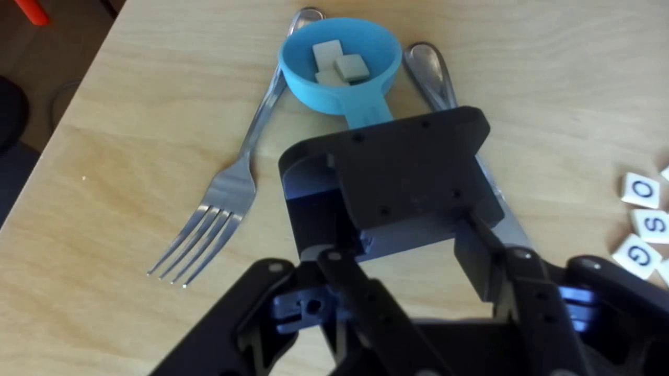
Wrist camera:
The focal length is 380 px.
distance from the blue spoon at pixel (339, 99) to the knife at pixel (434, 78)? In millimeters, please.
86
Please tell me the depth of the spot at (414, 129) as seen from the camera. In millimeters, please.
153
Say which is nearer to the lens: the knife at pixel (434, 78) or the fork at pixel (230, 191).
fork
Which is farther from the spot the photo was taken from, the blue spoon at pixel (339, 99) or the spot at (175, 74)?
spot at (175, 74)
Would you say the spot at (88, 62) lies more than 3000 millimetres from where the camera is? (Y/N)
N
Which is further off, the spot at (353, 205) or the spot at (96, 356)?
spot at (96, 356)
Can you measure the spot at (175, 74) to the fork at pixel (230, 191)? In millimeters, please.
98
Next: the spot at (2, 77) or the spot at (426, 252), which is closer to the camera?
spot at (426, 252)
